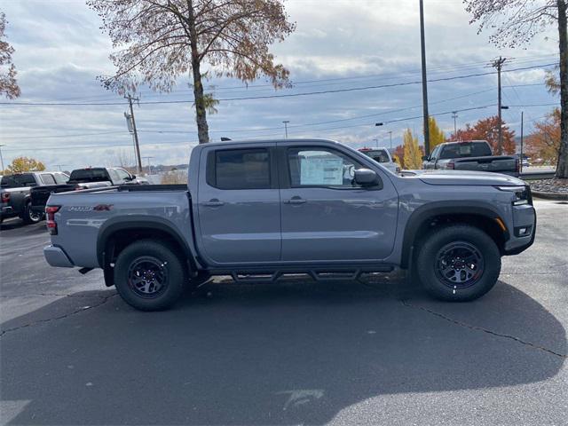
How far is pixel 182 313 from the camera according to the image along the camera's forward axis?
5.22 m

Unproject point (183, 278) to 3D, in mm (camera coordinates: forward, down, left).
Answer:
(5207, 762, 1177)

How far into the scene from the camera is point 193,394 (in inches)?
133

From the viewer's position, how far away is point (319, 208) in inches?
195

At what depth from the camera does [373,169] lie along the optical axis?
5.01m

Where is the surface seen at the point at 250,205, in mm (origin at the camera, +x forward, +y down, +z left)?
(5000, -85, 374)

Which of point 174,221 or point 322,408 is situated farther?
point 174,221

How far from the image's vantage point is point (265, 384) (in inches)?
137

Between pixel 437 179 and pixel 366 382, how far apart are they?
2510 millimetres

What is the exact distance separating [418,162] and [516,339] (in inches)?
2258

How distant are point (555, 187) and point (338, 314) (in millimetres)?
13907

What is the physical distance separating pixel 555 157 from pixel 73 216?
52.6 meters

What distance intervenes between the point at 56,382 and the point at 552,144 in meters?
52.9

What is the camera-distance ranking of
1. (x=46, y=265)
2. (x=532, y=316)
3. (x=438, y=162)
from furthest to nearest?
(x=438, y=162) > (x=46, y=265) > (x=532, y=316)

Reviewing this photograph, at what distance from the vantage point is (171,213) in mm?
5055

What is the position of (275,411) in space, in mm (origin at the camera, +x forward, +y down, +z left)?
(3096, 1378, 59)

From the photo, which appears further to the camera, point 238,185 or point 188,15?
point 188,15

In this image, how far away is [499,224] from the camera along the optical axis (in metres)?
4.92

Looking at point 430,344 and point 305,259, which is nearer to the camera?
point 430,344

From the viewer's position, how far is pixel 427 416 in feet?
9.63

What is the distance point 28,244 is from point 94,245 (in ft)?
23.0

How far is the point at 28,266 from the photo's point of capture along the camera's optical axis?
8258 mm

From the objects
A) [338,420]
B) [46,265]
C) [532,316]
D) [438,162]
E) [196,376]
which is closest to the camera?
[338,420]
